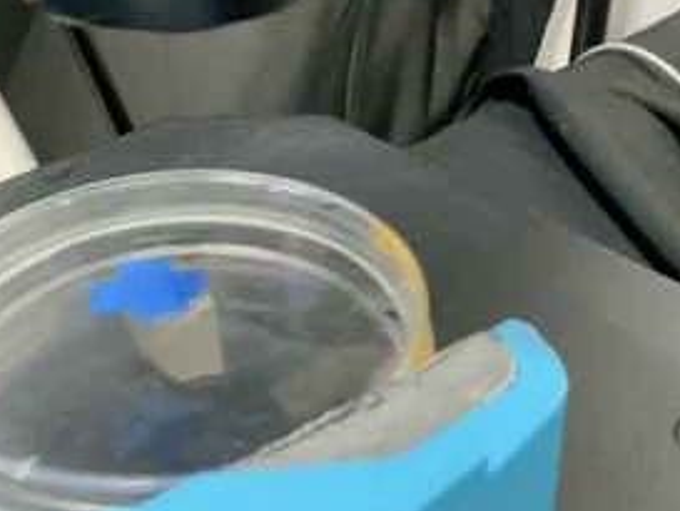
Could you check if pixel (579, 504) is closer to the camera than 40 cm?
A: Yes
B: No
A
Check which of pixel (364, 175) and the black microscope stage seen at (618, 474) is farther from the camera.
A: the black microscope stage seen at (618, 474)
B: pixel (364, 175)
B
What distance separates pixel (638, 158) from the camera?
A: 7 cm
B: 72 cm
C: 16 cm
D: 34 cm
B
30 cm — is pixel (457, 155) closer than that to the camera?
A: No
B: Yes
A
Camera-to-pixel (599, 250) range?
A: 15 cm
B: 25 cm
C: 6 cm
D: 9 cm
B
